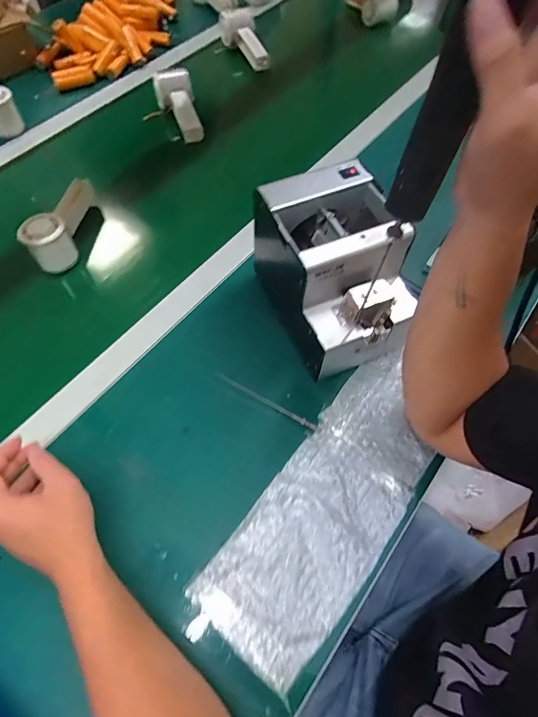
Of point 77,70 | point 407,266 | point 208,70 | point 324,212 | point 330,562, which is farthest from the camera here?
point 208,70

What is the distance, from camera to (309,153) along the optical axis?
107.7 centimetres

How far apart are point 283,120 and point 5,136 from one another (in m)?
0.610

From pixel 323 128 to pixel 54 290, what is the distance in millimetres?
691

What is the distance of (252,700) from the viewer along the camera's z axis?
36.2 centimetres

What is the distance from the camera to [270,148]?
117.3 centimetres

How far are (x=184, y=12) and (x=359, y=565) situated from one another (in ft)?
4.102

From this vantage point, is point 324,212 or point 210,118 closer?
point 324,212

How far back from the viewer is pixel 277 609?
0.391m

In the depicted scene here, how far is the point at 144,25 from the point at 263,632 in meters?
1.080

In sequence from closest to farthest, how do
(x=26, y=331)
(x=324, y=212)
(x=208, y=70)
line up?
(x=324, y=212), (x=26, y=331), (x=208, y=70)

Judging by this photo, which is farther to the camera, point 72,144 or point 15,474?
point 72,144

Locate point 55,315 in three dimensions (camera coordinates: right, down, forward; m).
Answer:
(-0.352, -0.072, 0.706)

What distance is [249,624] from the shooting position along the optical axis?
0.389m

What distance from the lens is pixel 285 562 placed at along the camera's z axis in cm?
41.0

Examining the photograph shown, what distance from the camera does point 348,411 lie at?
484 millimetres

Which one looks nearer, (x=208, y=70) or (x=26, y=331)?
(x=26, y=331)

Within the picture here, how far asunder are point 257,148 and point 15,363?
87.7 centimetres

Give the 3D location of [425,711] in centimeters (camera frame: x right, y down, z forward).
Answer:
(10.0, 22.4, 27.2)

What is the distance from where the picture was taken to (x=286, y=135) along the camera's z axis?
3.563ft

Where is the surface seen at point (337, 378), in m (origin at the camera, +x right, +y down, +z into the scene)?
(0.080, 0.023, 0.499)

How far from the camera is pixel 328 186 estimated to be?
1.471 ft

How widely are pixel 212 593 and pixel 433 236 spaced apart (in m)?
0.457
